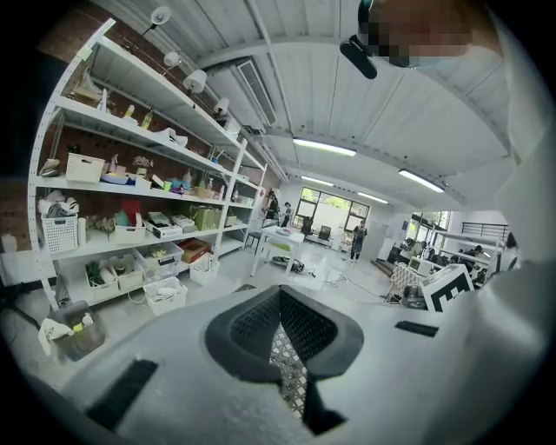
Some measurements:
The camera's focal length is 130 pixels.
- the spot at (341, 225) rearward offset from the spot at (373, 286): 8.4 feet.
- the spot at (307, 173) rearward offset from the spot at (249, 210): 5.9 feet.
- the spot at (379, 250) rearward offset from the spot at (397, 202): 4.2 feet.
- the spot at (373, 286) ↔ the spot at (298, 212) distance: 12.7 feet.
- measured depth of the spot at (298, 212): 18.3 feet.
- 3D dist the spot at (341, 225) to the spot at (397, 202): 7.8 feet.
